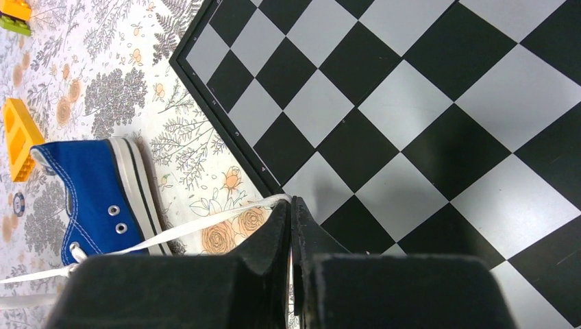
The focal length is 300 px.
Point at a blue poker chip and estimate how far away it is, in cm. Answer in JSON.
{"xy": [18, 198], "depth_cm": 48.6}
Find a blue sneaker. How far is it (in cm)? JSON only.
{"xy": [97, 166], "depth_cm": 27.0}
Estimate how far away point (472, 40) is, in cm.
14.3
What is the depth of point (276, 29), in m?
0.202
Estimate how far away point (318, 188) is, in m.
0.187
